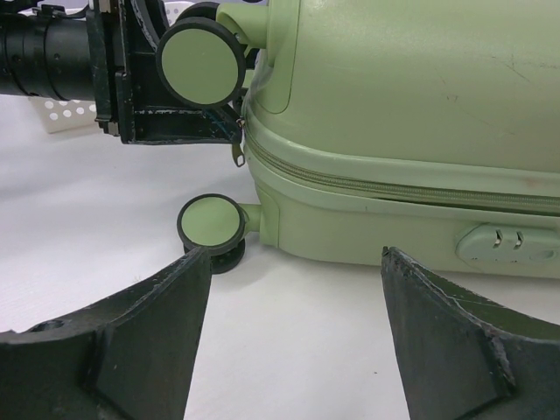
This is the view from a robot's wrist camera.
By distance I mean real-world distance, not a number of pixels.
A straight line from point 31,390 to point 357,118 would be 209 mm long.
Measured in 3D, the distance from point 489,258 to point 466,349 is 250 mm.
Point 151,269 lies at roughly 334 mm from the camera.
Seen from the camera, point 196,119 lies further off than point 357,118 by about 60 mm.
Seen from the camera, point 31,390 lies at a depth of 55 mm.
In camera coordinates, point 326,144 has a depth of 244 mm.
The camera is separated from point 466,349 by 71 mm.
